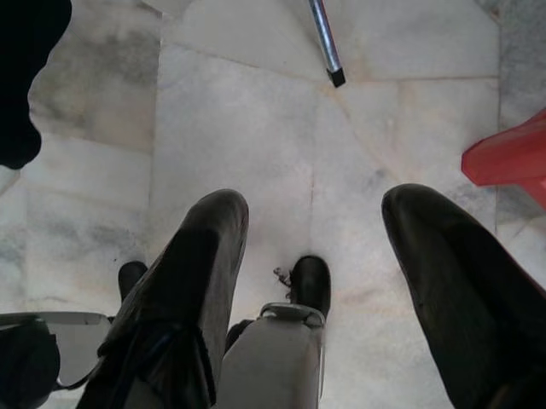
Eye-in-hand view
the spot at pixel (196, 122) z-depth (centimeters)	67.5
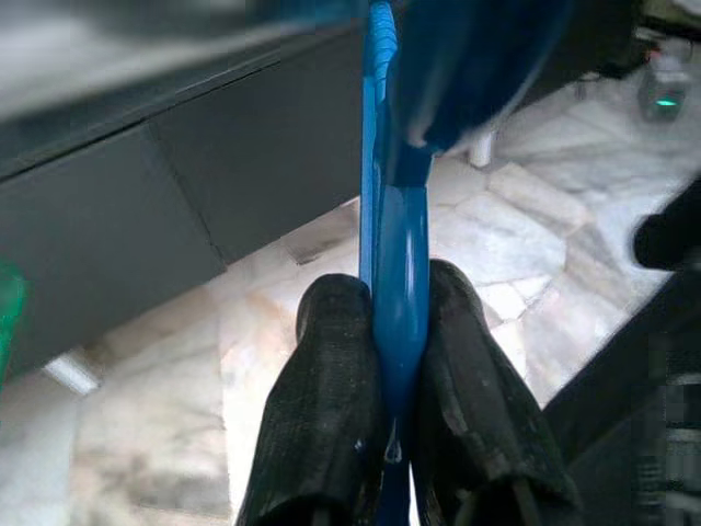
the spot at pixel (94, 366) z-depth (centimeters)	98.0
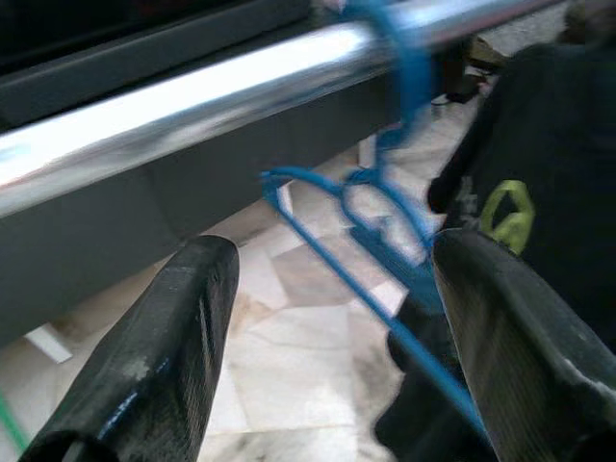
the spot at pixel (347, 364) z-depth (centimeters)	93.0
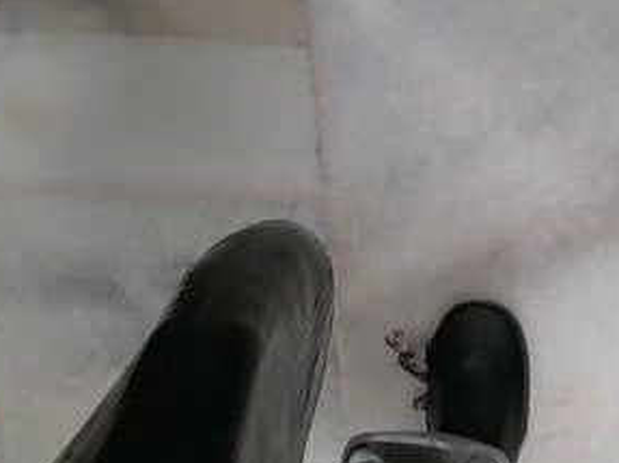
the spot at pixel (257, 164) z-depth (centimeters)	64.8
